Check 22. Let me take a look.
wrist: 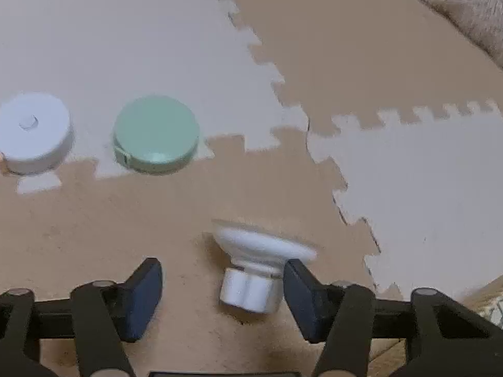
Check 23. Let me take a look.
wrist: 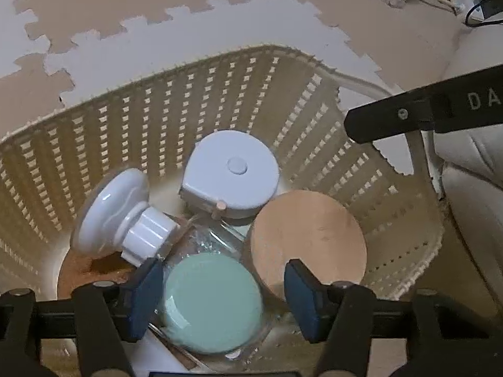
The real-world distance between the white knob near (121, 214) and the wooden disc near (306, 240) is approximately 9.6cm.
